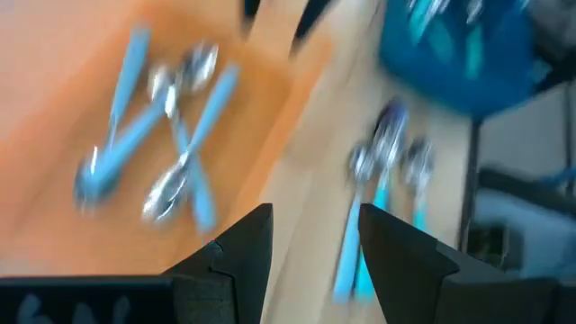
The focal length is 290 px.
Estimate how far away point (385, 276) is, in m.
0.083
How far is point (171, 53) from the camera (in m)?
0.271
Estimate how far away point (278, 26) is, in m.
0.326
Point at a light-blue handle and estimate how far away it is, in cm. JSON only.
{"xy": [348, 253], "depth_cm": 26.9}
